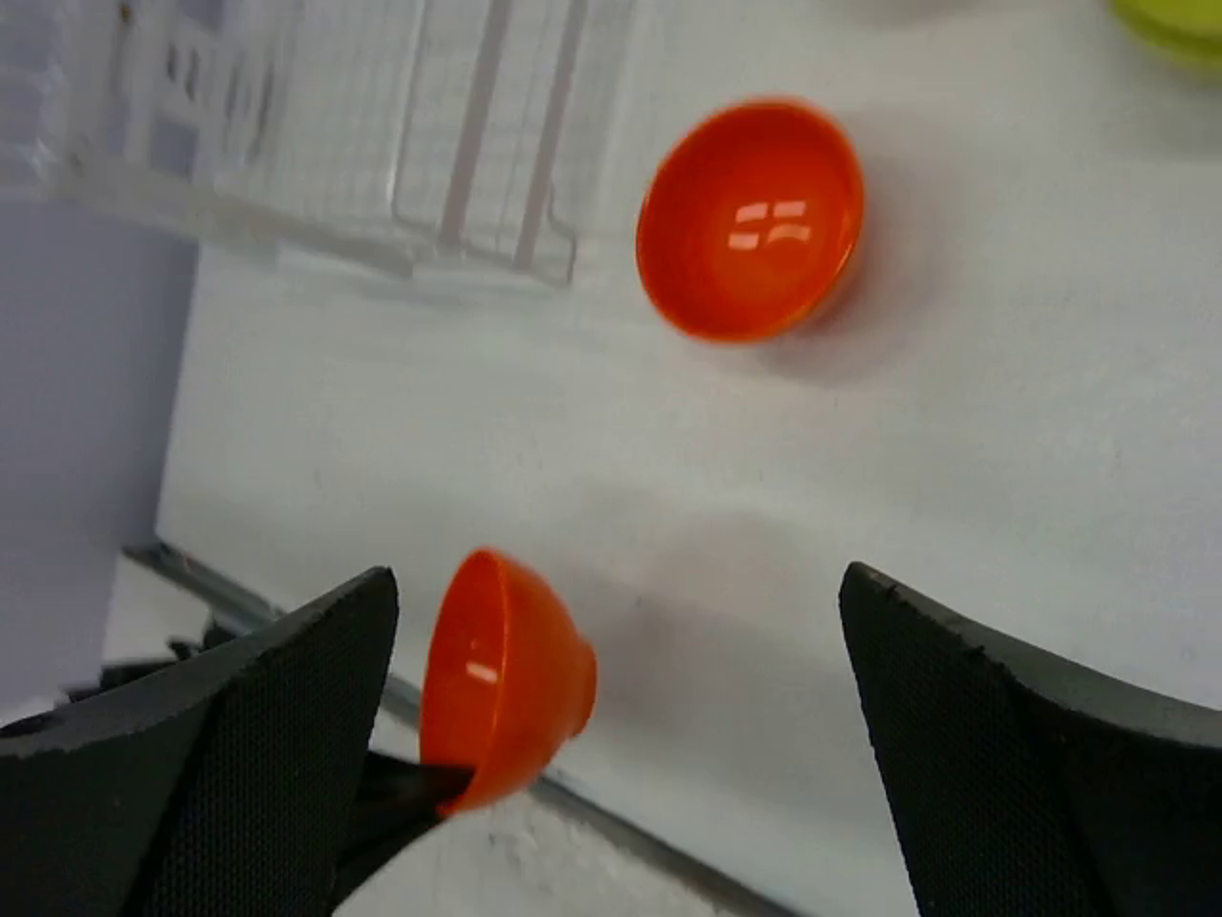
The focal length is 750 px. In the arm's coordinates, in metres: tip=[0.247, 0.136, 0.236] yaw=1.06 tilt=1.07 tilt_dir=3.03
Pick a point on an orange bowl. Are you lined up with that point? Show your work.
Orange bowl: at (753, 211)
Going straight down, the gripper lands at: (918, 536)
Gap right in the image ~ -0.067 m
Gap up in the image ~ 0.158 m
Image right, in the arm's axes = (cos(yaw), sin(yaw)) = (cos(1.06), sin(1.06)) = (0.489, 0.872)
Image up, in the arm's axes = (-sin(yaw), cos(yaw)) = (-0.872, 0.489)
Move = gap right * image right + gap up * image up = -0.067 * (0.489, 0.872) + 0.158 * (-0.872, 0.489) = (-0.171, 0.019) m
Goal = tip + move = (0.247, 0.136) + (-0.171, 0.019) = (0.076, 0.155) m
Length of the move = sqrt((-0.171)**2 + 0.019**2) = 0.172 m
Lined up (within 0.02 m)? 0.172 >= 0.02, so no
